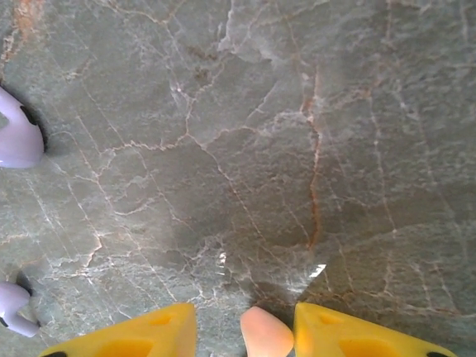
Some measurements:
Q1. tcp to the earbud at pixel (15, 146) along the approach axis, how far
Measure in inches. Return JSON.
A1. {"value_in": 1.0}

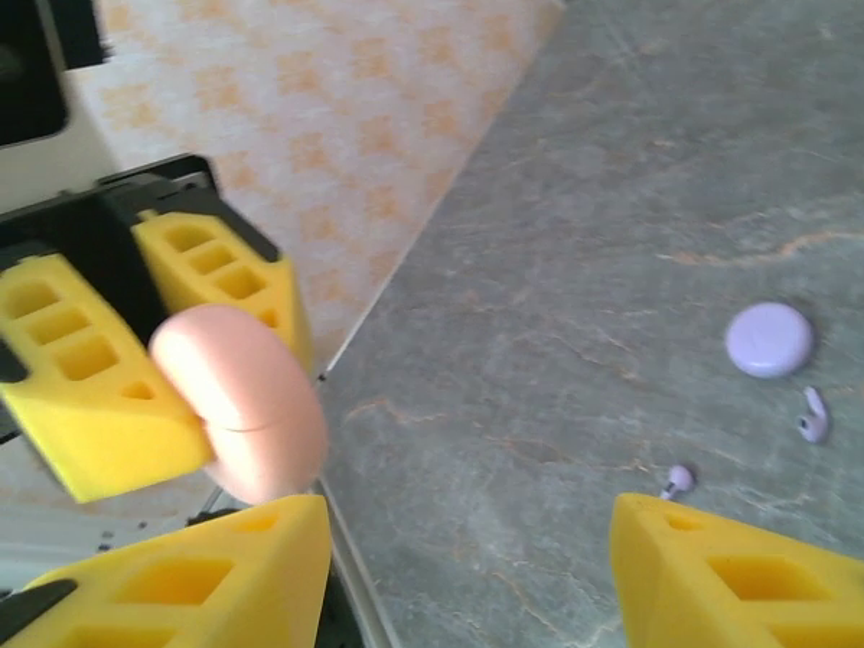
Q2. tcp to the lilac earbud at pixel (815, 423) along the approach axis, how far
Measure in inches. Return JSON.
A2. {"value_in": 7.4}

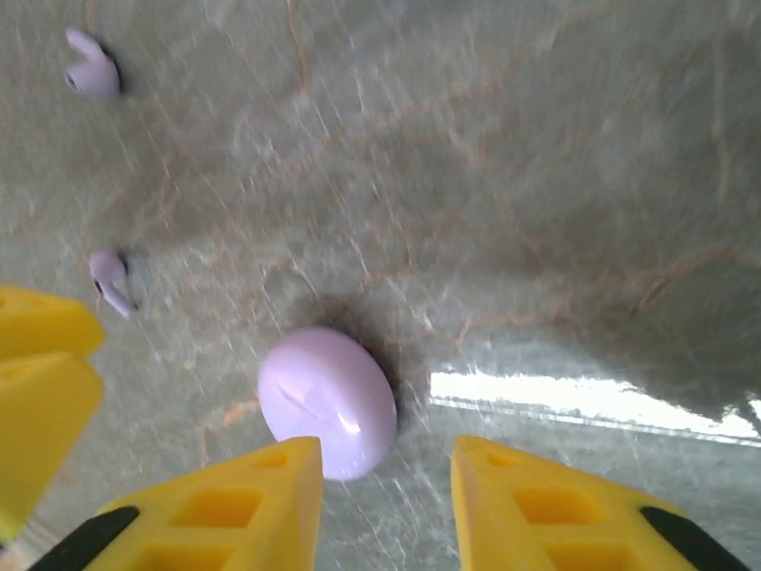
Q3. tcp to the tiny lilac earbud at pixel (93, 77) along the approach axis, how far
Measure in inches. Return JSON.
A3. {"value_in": 4.4}

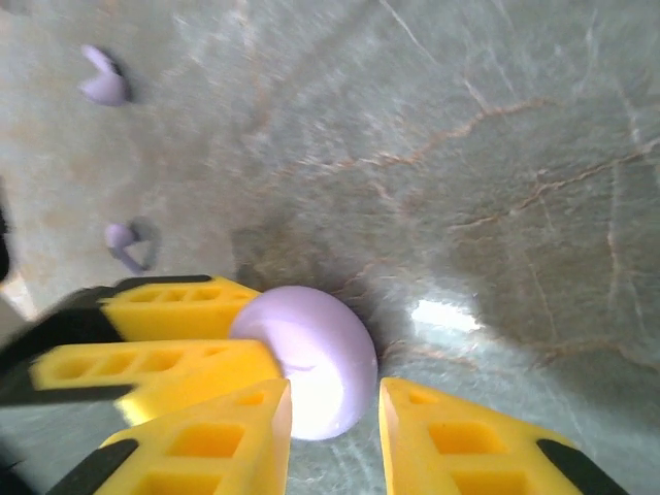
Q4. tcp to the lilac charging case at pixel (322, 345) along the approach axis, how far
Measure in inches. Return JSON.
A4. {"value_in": 0.7}

